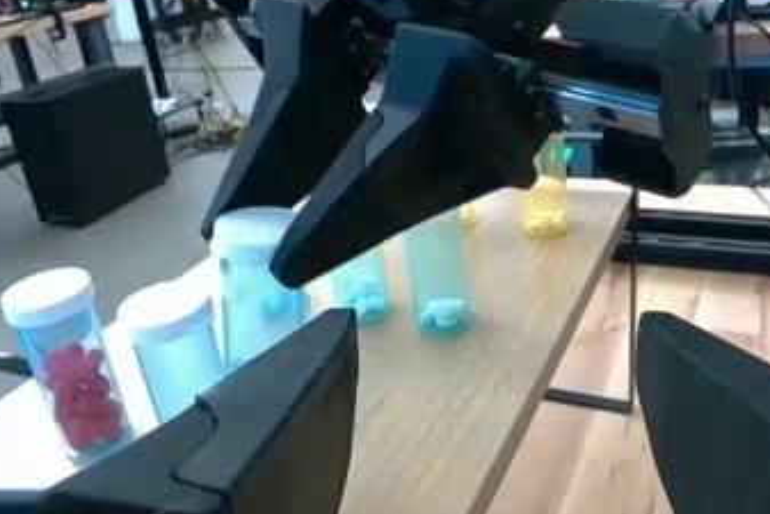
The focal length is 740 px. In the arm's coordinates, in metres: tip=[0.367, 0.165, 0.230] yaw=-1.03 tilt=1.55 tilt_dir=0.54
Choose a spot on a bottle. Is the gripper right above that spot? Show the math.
Bottle: pixel (435, 259)
Where the gripper would land: below the picture
Offset right in the picture ≈ -0.022 m
Offset up in the picture ≈ 0.169 m
Picture right, in the arm's axes = (cos(yaw), sin(yaw)) = (cos(-1.03), sin(-1.03)) = (0.515, -0.857)
Picture up, in the arm's axes = (-sin(yaw), cos(yaw)) = (0.857, 0.515)
Move = offset right × picture right + offset up × picture up = -0.022 × (0.515, -0.857) + 0.169 × (0.857, 0.515) = (0.134, 0.106) m
Target = tip + move = (0.367, 0.165) + (0.134, 0.106) = (0.501, 0.271) m
Distance to move = √(0.134² + 0.106²) = 0.171 m
Lined up (within 0.02 m)? 0.171 ≥ 0.02, so no
